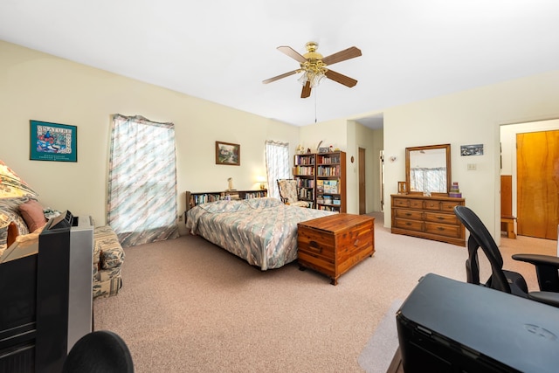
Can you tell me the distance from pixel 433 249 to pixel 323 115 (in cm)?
365

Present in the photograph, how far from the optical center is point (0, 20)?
7.14 feet

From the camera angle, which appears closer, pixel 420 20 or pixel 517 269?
pixel 420 20

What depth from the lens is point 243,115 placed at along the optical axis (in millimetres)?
4906

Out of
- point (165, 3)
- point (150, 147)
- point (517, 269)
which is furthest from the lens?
point (150, 147)

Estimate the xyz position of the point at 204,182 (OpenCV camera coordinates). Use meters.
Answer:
(-1.54, -0.09, 4.31)

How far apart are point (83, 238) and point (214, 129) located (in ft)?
13.2

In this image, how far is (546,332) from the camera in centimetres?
45

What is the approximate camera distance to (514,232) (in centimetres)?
411

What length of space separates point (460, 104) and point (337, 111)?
7.36 ft

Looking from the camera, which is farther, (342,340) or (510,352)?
(342,340)

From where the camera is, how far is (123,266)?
8.79 ft

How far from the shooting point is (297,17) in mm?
2092

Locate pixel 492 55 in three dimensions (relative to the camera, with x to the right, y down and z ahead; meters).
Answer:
(2.77, -1.71, 2.72)

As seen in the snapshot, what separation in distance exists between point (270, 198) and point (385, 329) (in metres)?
3.19

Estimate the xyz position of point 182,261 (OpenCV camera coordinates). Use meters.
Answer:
(-1.33, 1.03, 2.87)

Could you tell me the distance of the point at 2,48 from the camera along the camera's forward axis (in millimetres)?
2502

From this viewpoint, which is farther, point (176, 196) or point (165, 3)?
point (176, 196)

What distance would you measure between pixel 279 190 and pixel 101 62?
4.05m

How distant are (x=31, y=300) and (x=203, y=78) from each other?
3.45 meters

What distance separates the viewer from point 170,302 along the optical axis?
197 centimetres

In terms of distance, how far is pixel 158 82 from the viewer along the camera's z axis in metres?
3.52

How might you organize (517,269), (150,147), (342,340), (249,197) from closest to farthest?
(342,340), (517,269), (150,147), (249,197)
